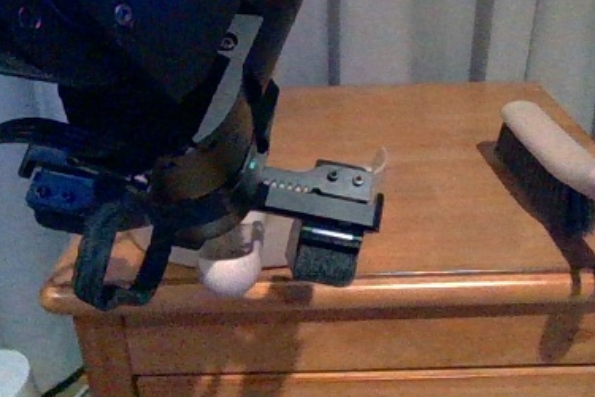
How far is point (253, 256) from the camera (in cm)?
30.5
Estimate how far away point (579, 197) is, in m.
0.474
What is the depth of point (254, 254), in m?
0.307
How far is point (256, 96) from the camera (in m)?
0.213
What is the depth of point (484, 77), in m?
0.846
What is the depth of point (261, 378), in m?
0.501
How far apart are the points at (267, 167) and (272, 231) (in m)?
0.067
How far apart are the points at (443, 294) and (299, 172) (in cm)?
22.5
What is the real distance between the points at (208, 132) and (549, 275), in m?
0.346
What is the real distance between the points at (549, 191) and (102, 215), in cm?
39.7
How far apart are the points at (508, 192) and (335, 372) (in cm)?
20.7
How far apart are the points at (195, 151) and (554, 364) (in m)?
0.411
